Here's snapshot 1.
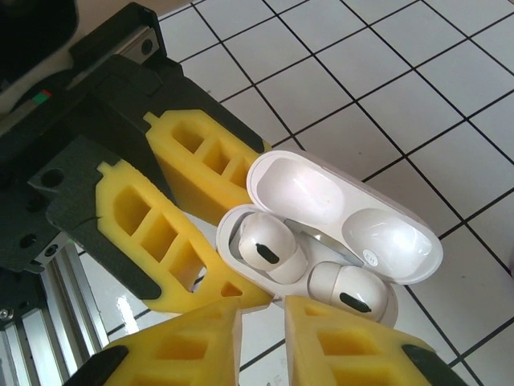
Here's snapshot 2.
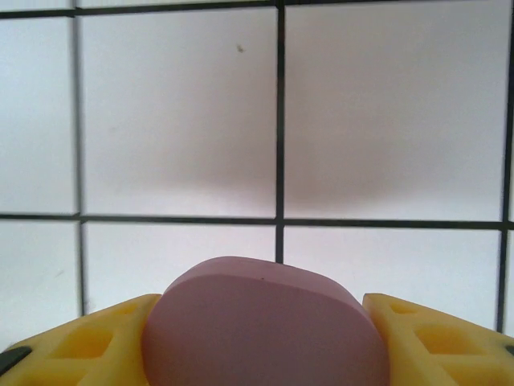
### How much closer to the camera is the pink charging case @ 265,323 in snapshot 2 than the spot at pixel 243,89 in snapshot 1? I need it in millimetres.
376 millimetres

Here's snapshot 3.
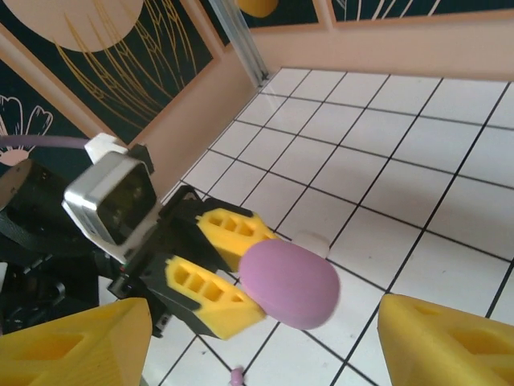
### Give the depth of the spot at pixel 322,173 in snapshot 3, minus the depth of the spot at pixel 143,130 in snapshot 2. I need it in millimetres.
407 millimetres

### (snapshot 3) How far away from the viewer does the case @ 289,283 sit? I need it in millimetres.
about 168 millimetres

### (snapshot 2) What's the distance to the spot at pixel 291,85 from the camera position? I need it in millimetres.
about 145 millimetres

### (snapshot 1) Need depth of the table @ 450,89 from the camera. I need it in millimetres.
about 421 millimetres

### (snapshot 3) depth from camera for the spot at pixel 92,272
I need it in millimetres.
about 283 millimetres

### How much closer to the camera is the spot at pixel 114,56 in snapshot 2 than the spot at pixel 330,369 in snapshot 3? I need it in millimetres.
223 millimetres

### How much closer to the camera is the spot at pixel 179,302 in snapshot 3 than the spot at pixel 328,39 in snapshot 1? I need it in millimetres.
288 millimetres

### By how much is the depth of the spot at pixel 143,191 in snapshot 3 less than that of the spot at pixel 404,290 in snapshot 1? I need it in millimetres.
140 millimetres

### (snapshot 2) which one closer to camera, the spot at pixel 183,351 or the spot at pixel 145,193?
the spot at pixel 183,351

